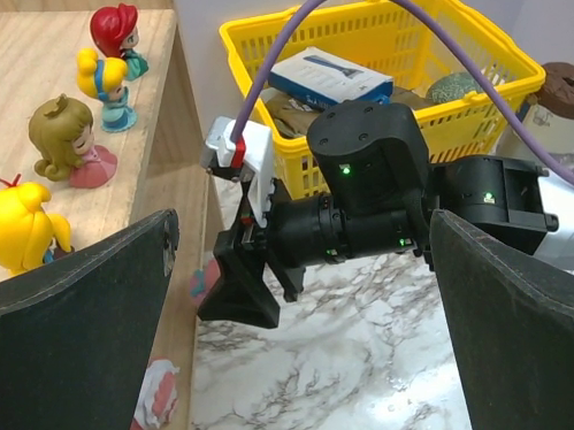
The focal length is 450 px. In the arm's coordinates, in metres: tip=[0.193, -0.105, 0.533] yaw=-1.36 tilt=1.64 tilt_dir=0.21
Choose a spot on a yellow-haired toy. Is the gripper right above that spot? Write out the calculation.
Yellow-haired toy: pixel (15, 233)
Spot straight below the gripper: (300, 343)
Offset right in the picture ≈ -0.129 m
Offset up in the picture ≈ 0.027 m
Picture right, in the arm's axes = (cos(yaw), sin(yaw)) = (cos(-1.36), sin(-1.36)) = (0.209, -0.978)
Picture up, in the arm's axes = (-sin(yaw), cos(yaw)) = (0.978, 0.209)
Move = offset right × picture right + offset up × picture up = -0.129 × (0.209, -0.978) + 0.027 × (0.978, 0.209) = (-0.001, 0.132) m
New position = tip + move = (0.193, -0.105) + (-0.001, 0.132) = (0.192, 0.027) m
Length of the move = √((-0.001)² + 0.132²) = 0.132 m
Lined up (within 0.02 m)? 0.132 ≥ 0.02, so no
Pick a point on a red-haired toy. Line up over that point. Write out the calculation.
Red-haired toy: pixel (113, 25)
Spot straight below the gripper: (300, 343)
Offset right in the picture ≈ -0.143 m
Offset up in the picture ≈ 0.207 m
Picture right, in the arm's axes = (cos(yaw), sin(yaw)) = (cos(-1.36), sin(-1.36)) = (0.209, -0.978)
Picture up, in the arm's axes = (-sin(yaw), cos(yaw)) = (0.978, 0.209)
Move = offset right × picture right + offset up × picture up = -0.143 × (0.209, -0.978) + 0.207 × (0.978, 0.209) = (0.173, 0.183) m
New position = tip + move = (0.193, -0.105) + (0.173, 0.183) = (0.366, 0.078) m
Length of the move = √(0.173² + 0.183²) = 0.252 m
Lined up already (within 0.02 m)? 0.252 ≥ 0.02, so no
